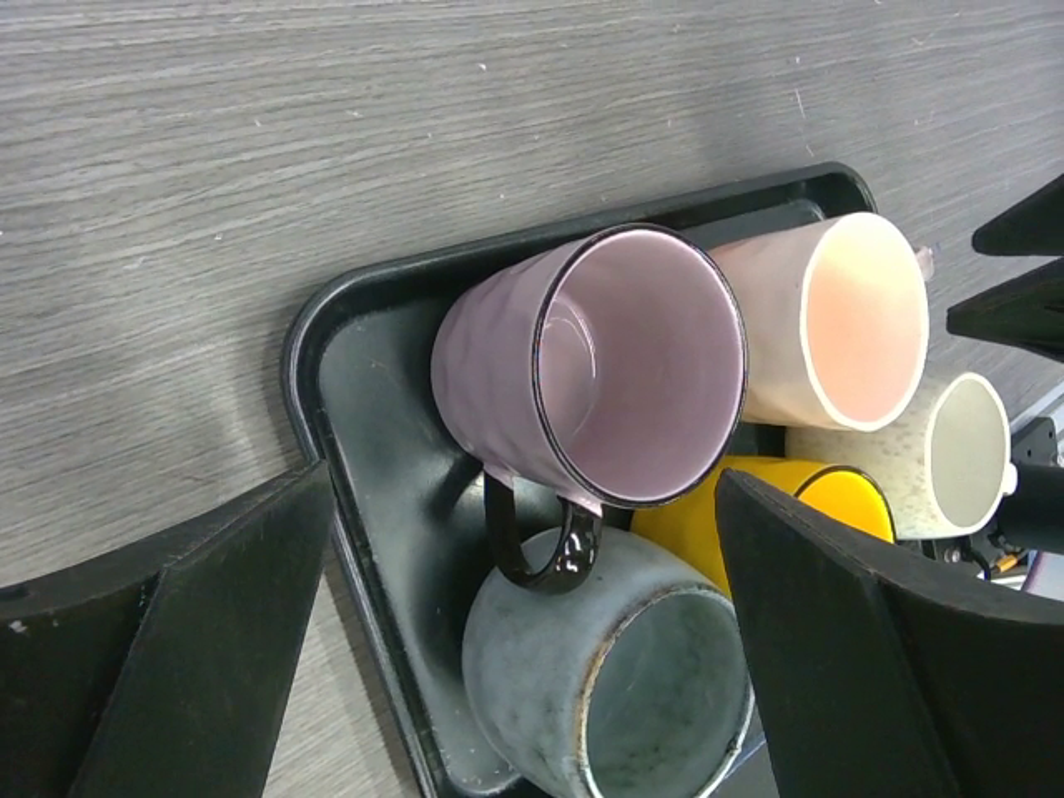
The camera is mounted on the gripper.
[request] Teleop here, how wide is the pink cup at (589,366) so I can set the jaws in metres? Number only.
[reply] 0.104
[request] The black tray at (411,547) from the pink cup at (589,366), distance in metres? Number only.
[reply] 0.105
